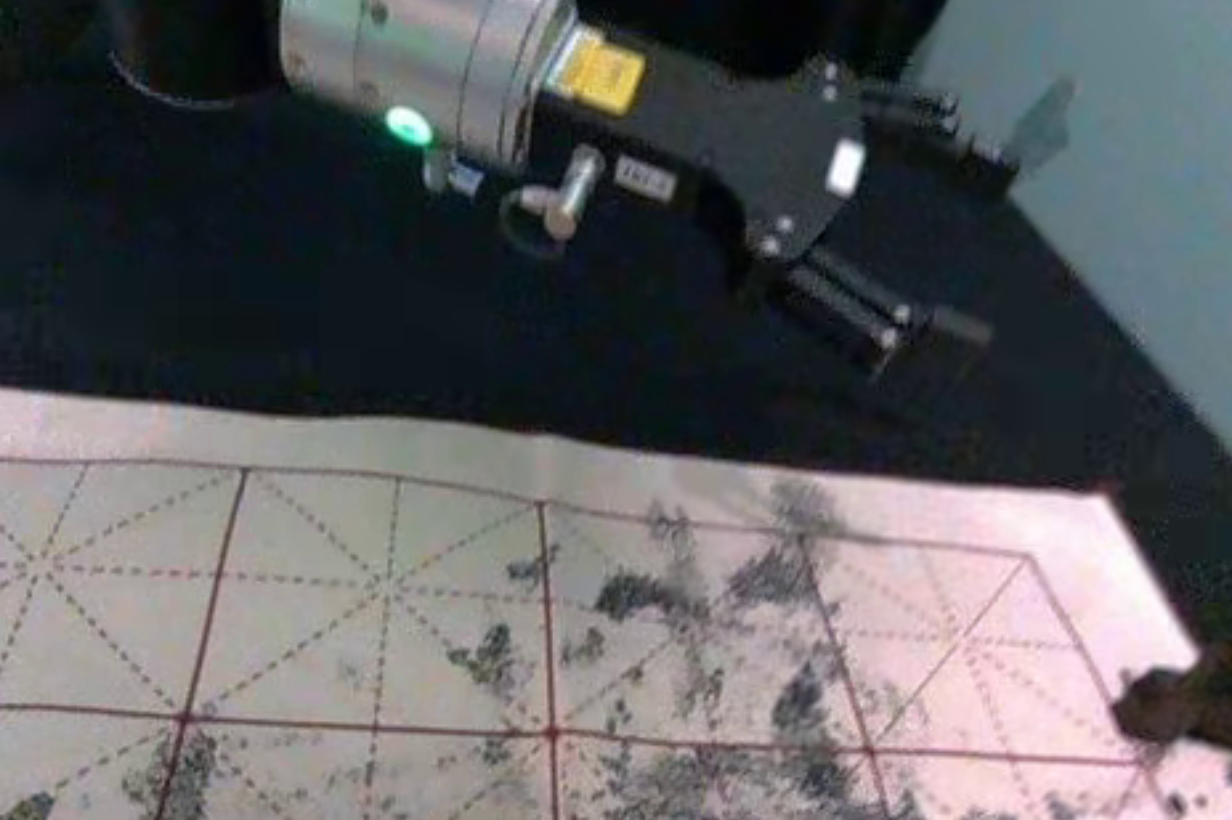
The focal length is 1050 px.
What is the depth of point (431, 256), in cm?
48.1
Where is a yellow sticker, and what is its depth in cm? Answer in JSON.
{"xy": [601, 75], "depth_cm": 30.7}
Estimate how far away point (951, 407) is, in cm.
49.0
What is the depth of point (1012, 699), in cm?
35.4
